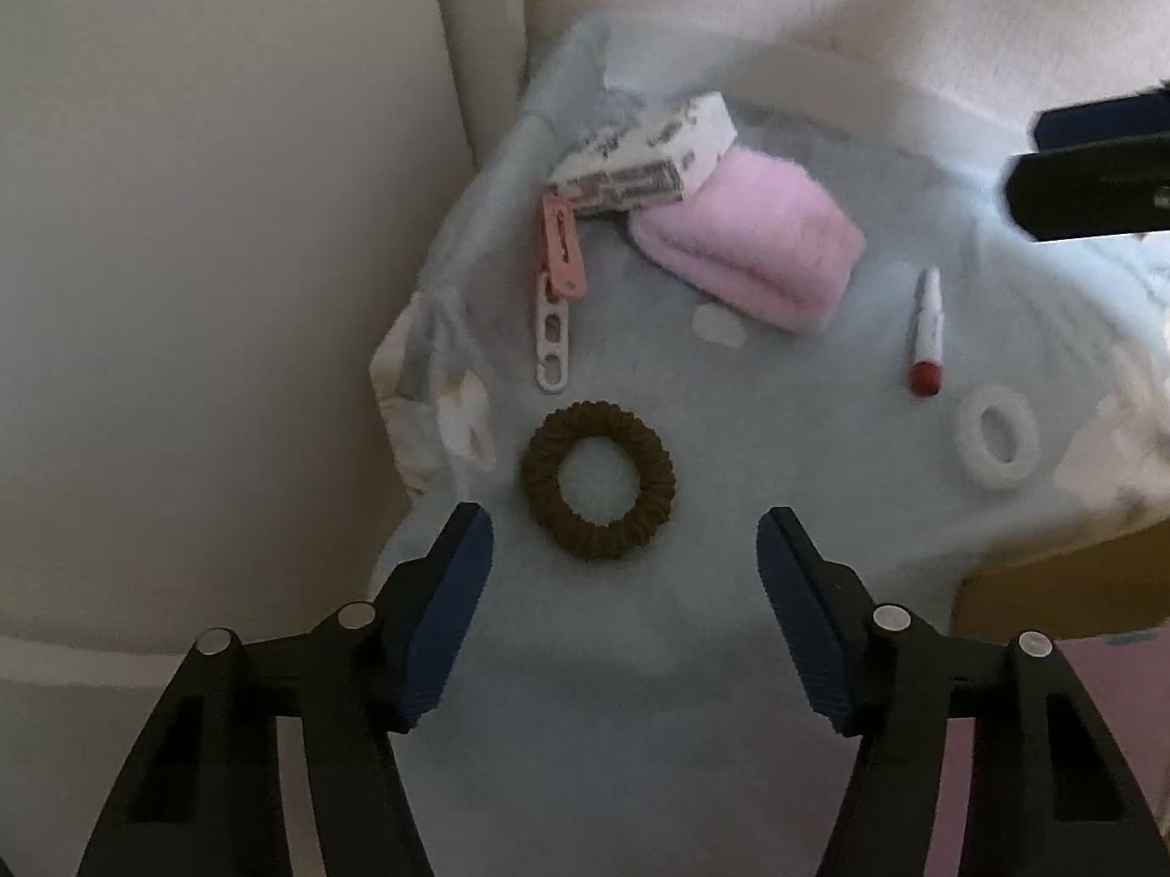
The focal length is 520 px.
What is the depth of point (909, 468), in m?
0.173
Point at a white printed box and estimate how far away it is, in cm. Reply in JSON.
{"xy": [638, 155], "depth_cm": 18.7}
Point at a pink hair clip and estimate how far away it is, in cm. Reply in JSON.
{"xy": [561, 242], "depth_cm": 19.7}
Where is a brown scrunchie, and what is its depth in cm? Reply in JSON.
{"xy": [598, 481], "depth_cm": 17.0}
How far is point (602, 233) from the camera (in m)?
0.212
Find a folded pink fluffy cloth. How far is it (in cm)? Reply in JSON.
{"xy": [750, 242], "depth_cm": 18.7}
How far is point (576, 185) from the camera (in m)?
0.201
